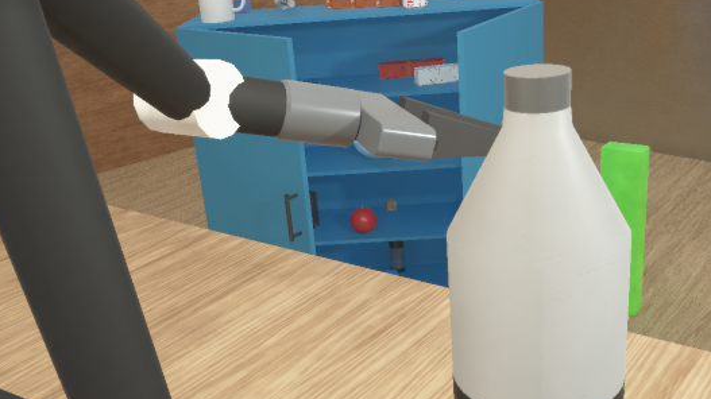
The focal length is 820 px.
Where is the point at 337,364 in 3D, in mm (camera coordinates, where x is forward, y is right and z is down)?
(738, -16, 150)

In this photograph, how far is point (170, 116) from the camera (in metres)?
0.606

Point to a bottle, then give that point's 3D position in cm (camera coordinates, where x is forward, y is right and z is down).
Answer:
(538,344), at (36.9, 8.4, 6.6)

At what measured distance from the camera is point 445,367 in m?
0.718

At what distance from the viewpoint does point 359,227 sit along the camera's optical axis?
7.367ft

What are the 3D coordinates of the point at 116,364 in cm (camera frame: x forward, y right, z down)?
(36.8, -10.7, 7.4)

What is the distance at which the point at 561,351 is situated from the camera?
14.53 inches

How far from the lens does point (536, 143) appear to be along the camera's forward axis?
1.193 feet

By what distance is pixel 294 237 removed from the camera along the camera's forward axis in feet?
6.405

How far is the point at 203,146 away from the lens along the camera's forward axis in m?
2.134

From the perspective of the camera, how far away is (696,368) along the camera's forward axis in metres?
0.681
